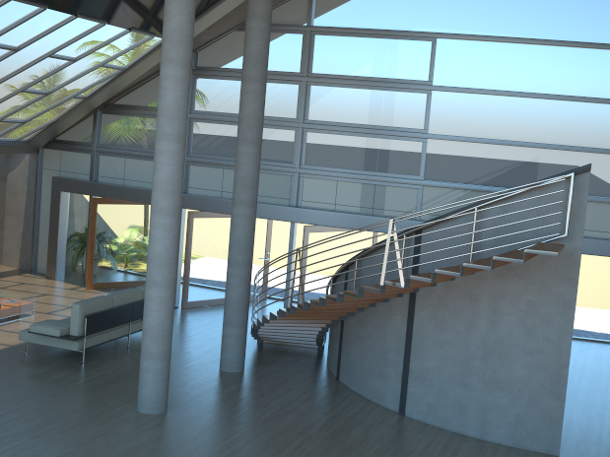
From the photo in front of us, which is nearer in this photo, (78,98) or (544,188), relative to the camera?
(544,188)

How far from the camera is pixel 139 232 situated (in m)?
19.5

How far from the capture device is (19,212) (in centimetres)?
2065

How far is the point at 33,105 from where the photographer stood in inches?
681

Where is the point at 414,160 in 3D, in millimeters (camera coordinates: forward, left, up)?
(16305, -2056, 1287)

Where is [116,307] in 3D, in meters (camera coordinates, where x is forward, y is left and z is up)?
(13.90, 2.94, -1.24)

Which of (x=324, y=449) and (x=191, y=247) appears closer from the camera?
(x=324, y=449)

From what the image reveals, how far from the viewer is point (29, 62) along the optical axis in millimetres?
15035

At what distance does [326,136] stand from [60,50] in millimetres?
5049

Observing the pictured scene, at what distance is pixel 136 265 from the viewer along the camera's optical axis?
19.6m

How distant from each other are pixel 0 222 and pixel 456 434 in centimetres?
1341

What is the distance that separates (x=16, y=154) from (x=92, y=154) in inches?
98.2

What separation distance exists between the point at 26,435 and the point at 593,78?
36.3ft

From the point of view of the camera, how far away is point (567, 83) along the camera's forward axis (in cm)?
1552

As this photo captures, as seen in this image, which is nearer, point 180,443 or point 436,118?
point 180,443

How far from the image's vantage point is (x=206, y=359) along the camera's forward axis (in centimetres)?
1400

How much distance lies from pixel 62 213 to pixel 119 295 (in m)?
6.18

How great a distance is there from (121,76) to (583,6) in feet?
29.1

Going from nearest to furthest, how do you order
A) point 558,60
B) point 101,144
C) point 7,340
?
point 7,340
point 558,60
point 101,144

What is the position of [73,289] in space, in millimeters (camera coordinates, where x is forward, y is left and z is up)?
(18879, 4901, -1281)

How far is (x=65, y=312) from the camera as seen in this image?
16593mm

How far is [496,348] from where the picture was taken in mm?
10963

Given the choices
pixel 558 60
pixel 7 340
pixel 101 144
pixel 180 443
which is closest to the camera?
pixel 180 443
